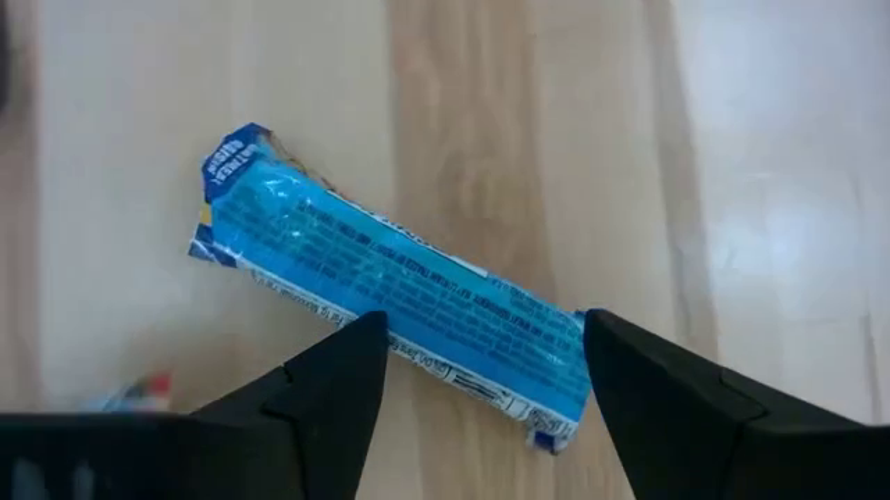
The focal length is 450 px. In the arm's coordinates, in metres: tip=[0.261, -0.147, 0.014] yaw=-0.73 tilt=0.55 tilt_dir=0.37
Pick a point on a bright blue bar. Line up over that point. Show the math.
Bright blue bar: pixel (397, 327)
Spot straight below the gripper: (483, 332)
Gap right in the picture: about -0.022 m
Gap up in the picture: about 0.002 m
Picture right, in the arm's axes = (cos(yaw), sin(yaw)) = (cos(-0.73), sin(-0.73)) = (0.745, -0.667)
Picture up, in the arm's axes = (-sin(yaw), cos(yaw)) = (0.667, 0.745)
Move = gap right * picture right + gap up * picture up = -0.022 * (0.745, -0.667) + 0.002 * (0.667, 0.745) = (-0.015, 0.016) m
Target = tip + move = (0.261, -0.147) + (-0.015, 0.016) = (0.246, -0.131) m
Distance to move = sqrt((-0.015)^2 + 0.016^2) = 0.022 m
Lined up to begin with (within 0.02 m)? 0.022 >= 0.02, so no
